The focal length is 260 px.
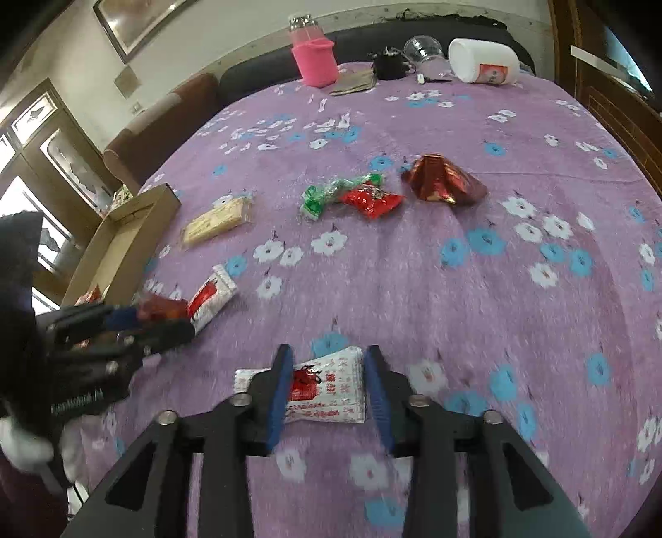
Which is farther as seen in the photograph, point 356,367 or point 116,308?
point 116,308

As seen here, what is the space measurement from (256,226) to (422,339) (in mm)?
166

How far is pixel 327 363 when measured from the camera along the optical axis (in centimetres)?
12.5

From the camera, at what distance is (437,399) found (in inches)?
4.21

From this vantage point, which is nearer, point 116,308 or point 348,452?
point 348,452

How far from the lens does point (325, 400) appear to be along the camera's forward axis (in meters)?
0.11

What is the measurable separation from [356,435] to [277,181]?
0.23 metres

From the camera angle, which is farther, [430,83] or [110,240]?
[110,240]

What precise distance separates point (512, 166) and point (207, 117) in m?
1.83

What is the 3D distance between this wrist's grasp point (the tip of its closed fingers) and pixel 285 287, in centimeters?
6.2

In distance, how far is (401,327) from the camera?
0.435ft

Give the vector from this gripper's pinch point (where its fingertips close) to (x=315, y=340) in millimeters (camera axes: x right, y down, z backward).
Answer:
(-8, -5, -15)

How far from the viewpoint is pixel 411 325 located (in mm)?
131

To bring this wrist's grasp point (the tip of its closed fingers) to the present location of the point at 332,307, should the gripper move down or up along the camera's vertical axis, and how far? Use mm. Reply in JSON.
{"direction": "up", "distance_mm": 23}

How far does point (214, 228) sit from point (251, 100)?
1.755 ft

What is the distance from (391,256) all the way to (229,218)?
0.15 metres

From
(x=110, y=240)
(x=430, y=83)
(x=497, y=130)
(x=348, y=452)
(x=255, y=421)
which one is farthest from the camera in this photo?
(x=110, y=240)

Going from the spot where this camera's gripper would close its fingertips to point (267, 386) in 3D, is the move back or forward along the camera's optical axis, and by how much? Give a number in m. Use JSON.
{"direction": "back", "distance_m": 0.043}

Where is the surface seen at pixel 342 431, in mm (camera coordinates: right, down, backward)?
(8, 74, -113)

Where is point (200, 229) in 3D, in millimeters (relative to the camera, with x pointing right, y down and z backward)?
(-128, -56, -229)

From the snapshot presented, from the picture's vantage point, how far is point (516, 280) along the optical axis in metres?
0.12

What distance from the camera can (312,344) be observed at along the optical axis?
0.14m

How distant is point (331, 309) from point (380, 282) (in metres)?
0.03

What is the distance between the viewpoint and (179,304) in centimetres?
17.1

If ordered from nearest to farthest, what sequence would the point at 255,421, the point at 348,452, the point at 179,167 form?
1. the point at 255,421
2. the point at 348,452
3. the point at 179,167

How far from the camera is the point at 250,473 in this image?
4.38 inches

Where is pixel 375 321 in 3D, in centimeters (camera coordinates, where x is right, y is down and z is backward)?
(2.7, 2.0, -13.9)
